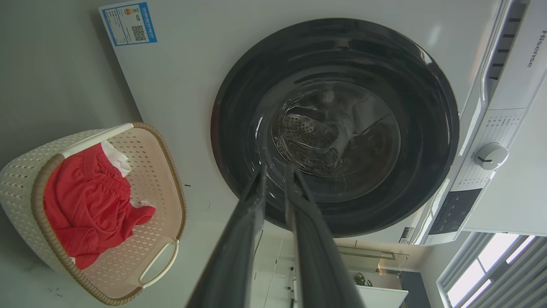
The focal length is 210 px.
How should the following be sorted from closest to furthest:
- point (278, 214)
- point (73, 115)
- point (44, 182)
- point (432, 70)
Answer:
point (44, 182)
point (432, 70)
point (73, 115)
point (278, 214)

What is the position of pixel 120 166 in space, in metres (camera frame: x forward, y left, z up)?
(0.449, 0.337, -0.003)

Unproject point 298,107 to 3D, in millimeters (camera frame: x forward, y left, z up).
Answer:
(473, -60, 130)

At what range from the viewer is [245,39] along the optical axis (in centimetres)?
38.2

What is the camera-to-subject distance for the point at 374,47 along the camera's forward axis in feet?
1.08

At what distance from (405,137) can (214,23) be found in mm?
427

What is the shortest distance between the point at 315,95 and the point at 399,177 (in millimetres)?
254

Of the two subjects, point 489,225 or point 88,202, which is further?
point 489,225

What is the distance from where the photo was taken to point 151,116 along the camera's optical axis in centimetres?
51.2

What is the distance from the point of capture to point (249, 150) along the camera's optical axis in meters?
0.49

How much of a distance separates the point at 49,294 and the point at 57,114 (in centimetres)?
34.9

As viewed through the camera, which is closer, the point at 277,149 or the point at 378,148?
the point at 378,148

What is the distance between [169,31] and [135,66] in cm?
12.3

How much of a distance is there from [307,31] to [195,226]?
848 mm

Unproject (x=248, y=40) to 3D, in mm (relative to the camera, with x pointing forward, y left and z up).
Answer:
(382, 46, 232)

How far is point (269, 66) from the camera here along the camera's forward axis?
378mm

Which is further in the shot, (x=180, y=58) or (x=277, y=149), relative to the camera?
(x=277, y=149)

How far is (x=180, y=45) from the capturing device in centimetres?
41.1

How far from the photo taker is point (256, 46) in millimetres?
366

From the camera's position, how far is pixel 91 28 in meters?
0.42

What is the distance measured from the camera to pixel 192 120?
0.49 meters

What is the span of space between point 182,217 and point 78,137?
0.28 meters

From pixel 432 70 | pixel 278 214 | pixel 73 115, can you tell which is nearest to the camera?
pixel 432 70
